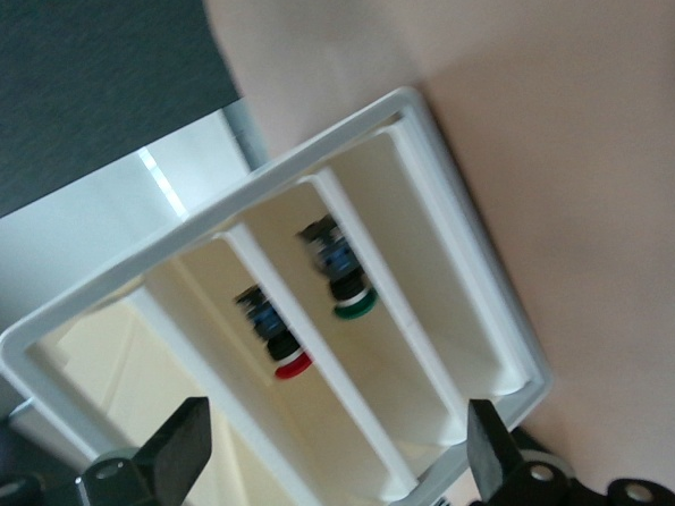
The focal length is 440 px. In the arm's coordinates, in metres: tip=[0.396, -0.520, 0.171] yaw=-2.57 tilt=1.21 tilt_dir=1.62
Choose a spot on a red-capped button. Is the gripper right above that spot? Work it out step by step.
Red-capped button: pixel (280, 340)
Where the gripper would land: (623, 190)
Offset right in the picture ≈ -0.108 m
Offset up in the picture ≈ -0.161 m
Picture right, in the arm's axes = (cos(yaw), sin(yaw)) = (cos(-2.57), sin(-2.57)) = (-0.841, -0.541)
Picture up, in the arm's axes = (-sin(yaw), cos(yaw)) = (0.541, -0.841)
Move = offset right × picture right + offset up × picture up = -0.108 × (-0.841, -0.541) + (-0.161) × (0.541, -0.841) = (0.004, 0.194) m
Goal = tip + move = (0.396, -0.520) + (0.004, 0.194) = (0.400, -0.326) m
Length of the move = √(0.004² + 0.194²) = 0.194 m
Lined up (within 0.02 m)? 0.194 ≥ 0.02, so no
